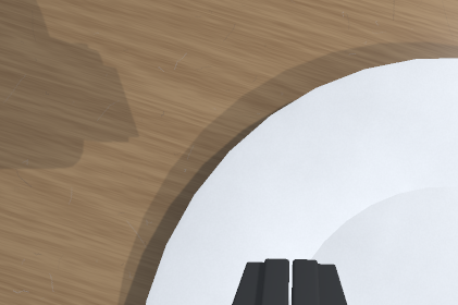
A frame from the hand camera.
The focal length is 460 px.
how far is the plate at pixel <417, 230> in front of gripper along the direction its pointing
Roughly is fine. approx. 81 mm
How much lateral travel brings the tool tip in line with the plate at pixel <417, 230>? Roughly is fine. 54 mm right
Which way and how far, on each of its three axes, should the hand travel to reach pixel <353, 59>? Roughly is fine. 27 mm right, 31 mm up, 124 mm forward
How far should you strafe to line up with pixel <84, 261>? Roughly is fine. 89 mm left
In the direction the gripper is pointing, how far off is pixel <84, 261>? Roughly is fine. approx. 70 mm
